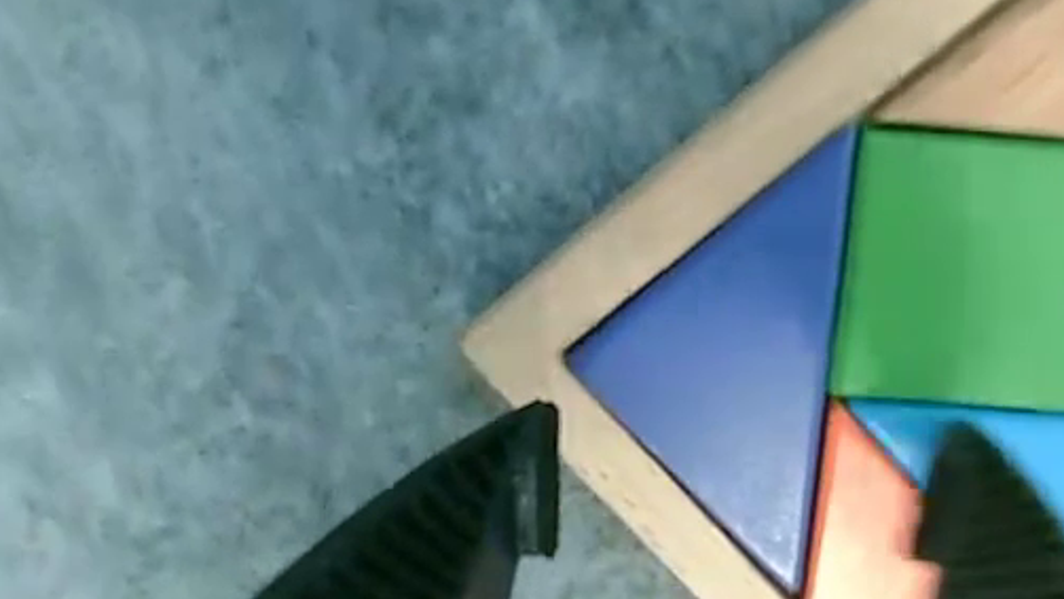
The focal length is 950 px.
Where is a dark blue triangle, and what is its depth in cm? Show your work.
Location: (724, 350)
Edge pixels: (589, 333), (829, 362)
Size in the image = sqrt((829 - 589)**2 + (362 - 333)**2) = 242 px
Actual size ~ 3.2 cm
Distance from the camera = focal length * actual size / size in the image = 950 * 3.2 / 242 = 12.6 cm
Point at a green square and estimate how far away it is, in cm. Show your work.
Location: (988, 263)
Edge pixels: (981, 404), (1004, 136)
Size in the image = sqrt((1004 - 981)**2 + (404 - 136)**2) = 269 px
Actual size ~ 3.5 cm
Distance from the camera = focal length * actual size / size in the image = 950 * 3.5 / 269 = 12.4 cm
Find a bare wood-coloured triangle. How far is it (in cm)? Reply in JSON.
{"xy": [1062, 62], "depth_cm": 11.4}
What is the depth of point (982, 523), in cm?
10.0
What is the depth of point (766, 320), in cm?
12.3
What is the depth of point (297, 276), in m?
0.13
